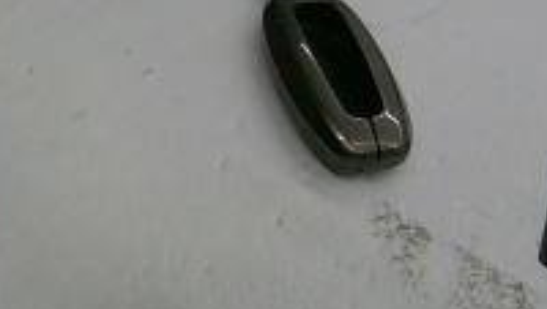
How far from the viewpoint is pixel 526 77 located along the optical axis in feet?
0.792

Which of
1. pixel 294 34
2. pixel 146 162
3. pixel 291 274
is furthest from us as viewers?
pixel 294 34

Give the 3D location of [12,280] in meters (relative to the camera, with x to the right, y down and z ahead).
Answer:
(-0.072, 0.035, 0.157)

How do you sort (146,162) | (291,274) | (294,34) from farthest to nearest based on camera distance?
(294,34)
(146,162)
(291,274)

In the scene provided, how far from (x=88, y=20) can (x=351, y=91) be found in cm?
11.3

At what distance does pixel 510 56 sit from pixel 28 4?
0.199 metres

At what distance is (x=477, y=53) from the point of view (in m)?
0.248

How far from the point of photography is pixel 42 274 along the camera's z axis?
160 millimetres

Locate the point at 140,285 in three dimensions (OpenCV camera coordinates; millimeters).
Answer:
(-37, 36, 161)

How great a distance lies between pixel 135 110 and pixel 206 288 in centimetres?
7.3

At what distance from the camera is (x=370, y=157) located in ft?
0.621

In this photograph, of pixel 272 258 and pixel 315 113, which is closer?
pixel 272 258

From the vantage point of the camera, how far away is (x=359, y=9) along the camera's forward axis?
0.855 feet

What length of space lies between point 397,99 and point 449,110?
0.033 metres

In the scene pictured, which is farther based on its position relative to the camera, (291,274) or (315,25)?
(315,25)

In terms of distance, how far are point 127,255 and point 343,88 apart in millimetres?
89

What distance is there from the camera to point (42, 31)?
229 millimetres

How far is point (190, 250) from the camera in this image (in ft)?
0.562

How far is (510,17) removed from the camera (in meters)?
0.269

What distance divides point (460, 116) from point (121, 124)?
0.120 metres

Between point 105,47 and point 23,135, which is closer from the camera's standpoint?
point 23,135

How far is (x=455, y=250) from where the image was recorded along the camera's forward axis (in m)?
0.183

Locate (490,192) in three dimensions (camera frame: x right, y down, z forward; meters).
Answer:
(0.068, 0.012, 0.199)
